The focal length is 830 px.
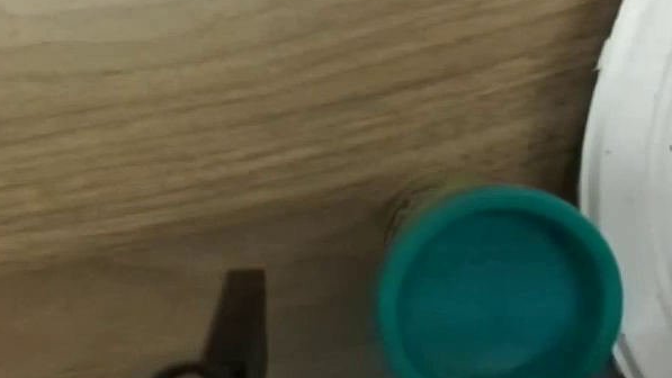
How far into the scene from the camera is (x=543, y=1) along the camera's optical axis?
0.210 metres

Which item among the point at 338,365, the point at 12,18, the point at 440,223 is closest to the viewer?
the point at 440,223

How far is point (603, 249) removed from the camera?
0.550ft

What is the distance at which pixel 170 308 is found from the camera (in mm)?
222

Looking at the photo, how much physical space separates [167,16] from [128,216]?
53 mm

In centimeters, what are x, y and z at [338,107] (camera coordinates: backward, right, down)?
(-21.3, 0.1, -2.1)

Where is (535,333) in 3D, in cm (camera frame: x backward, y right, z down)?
(-17.4, 4.2, 3.0)

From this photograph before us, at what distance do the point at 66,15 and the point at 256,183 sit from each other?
0.207 ft

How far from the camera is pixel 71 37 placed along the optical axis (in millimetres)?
206

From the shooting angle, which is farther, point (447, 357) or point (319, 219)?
point (319, 219)

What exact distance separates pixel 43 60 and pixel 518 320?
0.131 metres

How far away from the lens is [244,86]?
0.691ft

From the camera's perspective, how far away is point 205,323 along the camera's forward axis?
0.223 m

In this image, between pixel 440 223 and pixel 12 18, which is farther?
pixel 12 18

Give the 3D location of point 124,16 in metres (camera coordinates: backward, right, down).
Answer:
(-0.206, -0.053, -0.043)

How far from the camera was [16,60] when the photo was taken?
207 millimetres

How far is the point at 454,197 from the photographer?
0.166 m

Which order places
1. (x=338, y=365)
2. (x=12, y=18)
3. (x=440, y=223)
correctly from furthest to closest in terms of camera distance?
(x=338, y=365), (x=12, y=18), (x=440, y=223)

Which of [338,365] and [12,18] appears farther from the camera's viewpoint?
[338,365]

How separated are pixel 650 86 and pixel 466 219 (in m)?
0.064

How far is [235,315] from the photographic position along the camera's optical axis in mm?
135

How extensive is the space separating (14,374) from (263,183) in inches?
3.38

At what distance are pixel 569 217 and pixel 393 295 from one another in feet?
0.127
